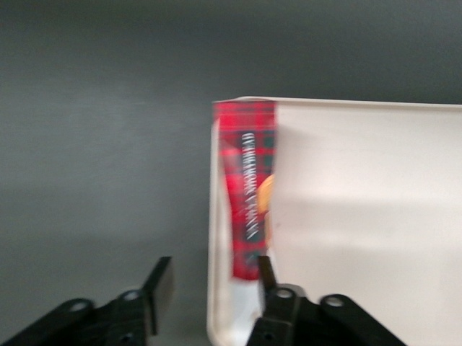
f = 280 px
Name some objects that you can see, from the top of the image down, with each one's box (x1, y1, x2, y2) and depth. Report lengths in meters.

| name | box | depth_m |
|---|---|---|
| white plastic tray | [208, 98, 462, 346] | 0.296 |
| red plaid snack packet | [214, 101, 275, 280] | 0.192 |

